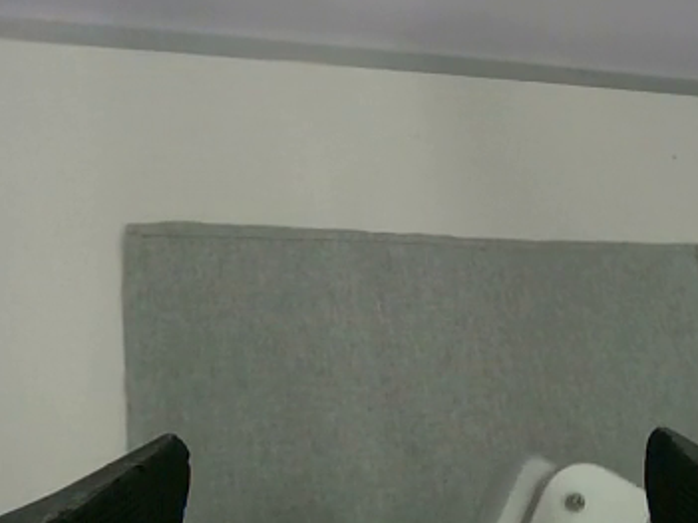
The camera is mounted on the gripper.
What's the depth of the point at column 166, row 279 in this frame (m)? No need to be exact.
Its depth is about 0.54 m.

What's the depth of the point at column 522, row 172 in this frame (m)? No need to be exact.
Its depth is about 0.67 m.

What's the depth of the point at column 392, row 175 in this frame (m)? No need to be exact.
Its depth is about 0.63 m.

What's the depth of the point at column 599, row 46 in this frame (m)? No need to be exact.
Its depth is about 0.73 m.

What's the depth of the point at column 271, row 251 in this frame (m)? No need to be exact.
Its depth is about 0.57 m.

